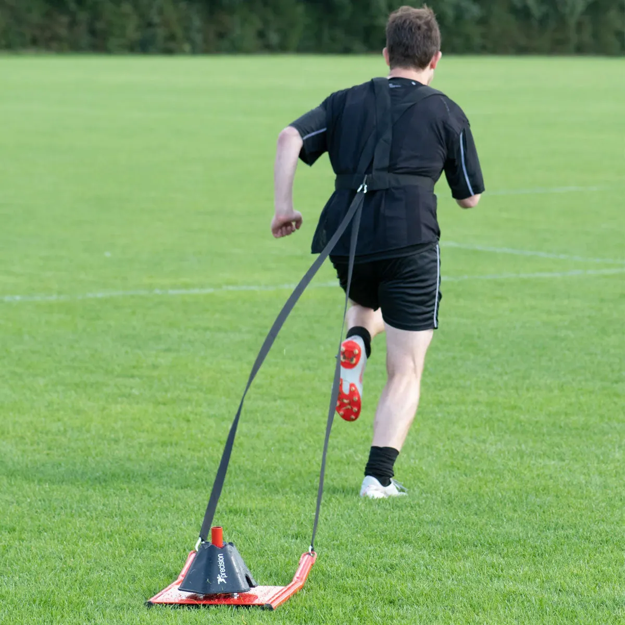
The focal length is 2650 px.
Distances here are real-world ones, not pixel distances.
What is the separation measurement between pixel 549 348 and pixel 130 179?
22.6 meters

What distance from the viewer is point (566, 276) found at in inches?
941

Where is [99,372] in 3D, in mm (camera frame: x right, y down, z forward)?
(-1322, 374, 16453)

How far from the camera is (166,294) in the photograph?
22.0 meters

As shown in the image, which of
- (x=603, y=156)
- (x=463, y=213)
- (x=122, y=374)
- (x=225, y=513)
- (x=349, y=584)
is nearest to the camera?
(x=349, y=584)

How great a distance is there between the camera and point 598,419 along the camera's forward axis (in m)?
14.1

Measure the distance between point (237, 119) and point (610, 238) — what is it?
3471cm

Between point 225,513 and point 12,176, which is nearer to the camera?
point 225,513

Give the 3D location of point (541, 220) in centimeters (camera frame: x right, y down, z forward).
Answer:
(273, -110, 3155)

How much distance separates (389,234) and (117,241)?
17108 mm

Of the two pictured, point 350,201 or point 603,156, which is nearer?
point 350,201

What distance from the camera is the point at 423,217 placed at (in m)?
11.1

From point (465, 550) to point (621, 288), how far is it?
13.1 m

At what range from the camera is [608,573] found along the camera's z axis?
9320 millimetres

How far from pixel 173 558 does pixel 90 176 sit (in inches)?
1233

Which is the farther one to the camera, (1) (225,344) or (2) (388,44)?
(1) (225,344)

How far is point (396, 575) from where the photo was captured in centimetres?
929

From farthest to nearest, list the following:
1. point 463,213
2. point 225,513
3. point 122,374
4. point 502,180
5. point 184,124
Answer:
1. point 184,124
2. point 502,180
3. point 463,213
4. point 122,374
5. point 225,513

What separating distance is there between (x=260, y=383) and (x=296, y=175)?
2462 cm

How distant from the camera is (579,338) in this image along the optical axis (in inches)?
731

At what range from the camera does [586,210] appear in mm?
33406

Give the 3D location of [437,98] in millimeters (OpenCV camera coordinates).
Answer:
(522, -897, 11086)

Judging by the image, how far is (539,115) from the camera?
66.0 m
